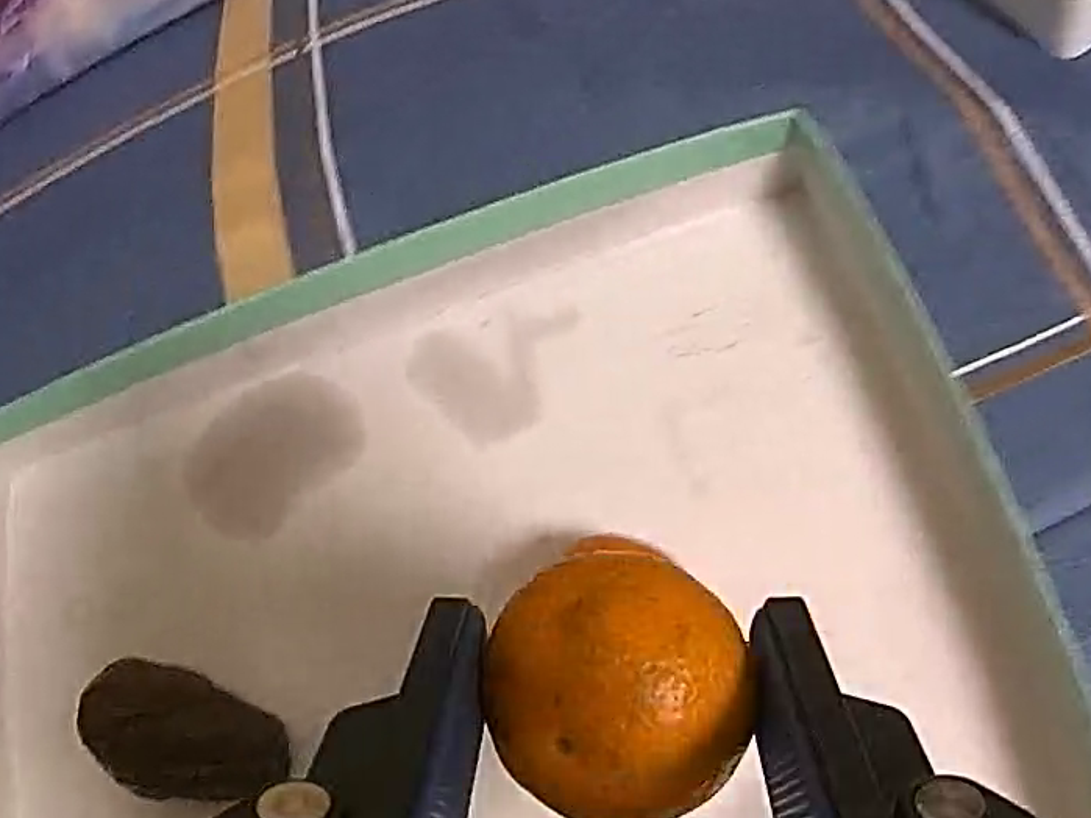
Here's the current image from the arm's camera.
Q1. Moving the orange seen at [615, 676] only sideways to close the gap with the wrinkled dark fruit seen at [164, 734], does it go right or left? Answer in JSON.
A1. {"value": "left"}

Q2. To tow the wrinkled dark fruit seen at [164, 734] toward the nearer side edge of the picture, do you pull it left? Answer in JSON.
A2. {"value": "yes"}

Q3. If you set aside whichever of the wrinkled dark fruit seen at [164, 734] and the orange seen at [615, 676] is farther from the camera, is the wrinkled dark fruit seen at [164, 734] what remains? Answer in JSON.
A3. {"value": "no"}

